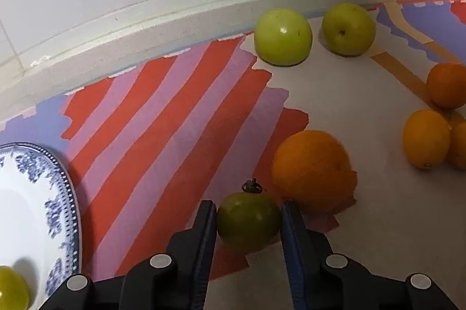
**Question:** To move the big orange at (311, 172) toward the middle of the image, do I slide it left or right?
**Answer:** Left.

**Question:** If the image is read out row by row starting from the top, is the big orange at (311, 172) reached before the small green tomato at (248, 221)?
**Answer:** Yes.

**Question:** To set a cup down as far from the big orange at (311, 172) as possible, which side of the image should it go on, left or right?
**Answer:** Left.

